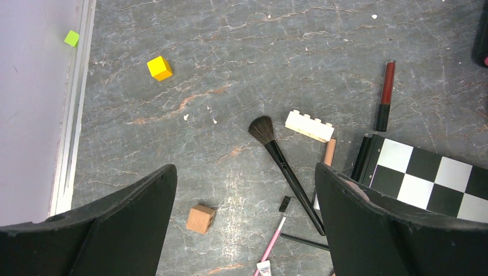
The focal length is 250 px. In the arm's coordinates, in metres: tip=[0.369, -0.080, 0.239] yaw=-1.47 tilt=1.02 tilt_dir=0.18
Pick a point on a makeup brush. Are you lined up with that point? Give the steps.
Makeup brush: pixel (286, 168)
Going straight down, the gripper lands at: (265, 170)
Error right in the image ≈ 0.031 m
Error up in the image ≈ 0.003 m
Image right, in the arm's axes = (cos(yaw), sin(yaw)) = (cos(-1.47), sin(-1.47)) = (0.101, -0.995)
Image up, in the arm's axes = (-sin(yaw), cos(yaw)) = (0.995, 0.101)
Move = error right · image right + error up · image up = 0.031 · (0.101, -0.995) + 0.003 · (0.995, 0.101) = (0.006, -0.031) m
Target = tip + move = (0.369, -0.080) + (0.006, -0.031) = (0.375, -0.111) m
Distance to move = √(0.006² + (-0.031)²) = 0.032 m
Lined up (within 0.02 m)? 0.032 ≥ 0.02, so no
